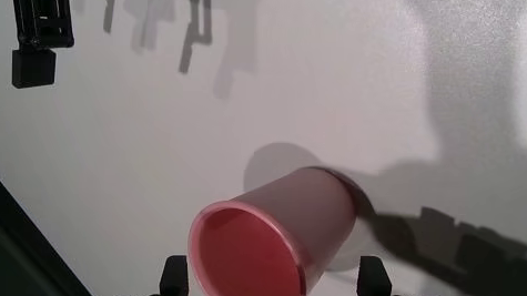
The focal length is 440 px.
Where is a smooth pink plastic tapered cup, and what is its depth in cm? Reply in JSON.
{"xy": [262, 245], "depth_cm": 26.2}
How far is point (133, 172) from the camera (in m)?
0.37
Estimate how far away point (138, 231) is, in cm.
38.5
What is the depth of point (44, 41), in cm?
19.8
